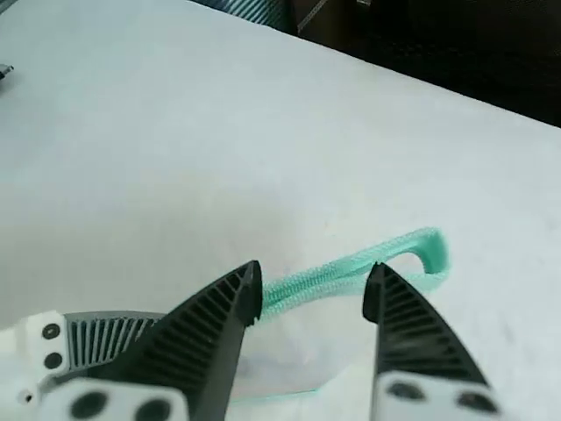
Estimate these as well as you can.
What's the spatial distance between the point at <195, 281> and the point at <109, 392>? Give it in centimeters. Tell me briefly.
The point at <195, 281> and the point at <109, 392> sit about 30.2 cm from each other.
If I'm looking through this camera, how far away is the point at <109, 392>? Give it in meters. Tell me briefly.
The estimated depth of the point at <109, 392> from the camera is 0.074 m.
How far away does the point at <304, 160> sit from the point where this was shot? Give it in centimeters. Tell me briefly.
The distance from the camera to the point at <304, 160> is 41.9 cm.
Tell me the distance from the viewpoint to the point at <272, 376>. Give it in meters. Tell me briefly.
Measured from the camera, the point at <272, 376> is 0.324 m away.
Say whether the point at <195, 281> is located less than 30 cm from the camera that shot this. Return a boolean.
False
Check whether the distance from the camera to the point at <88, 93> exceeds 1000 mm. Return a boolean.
False
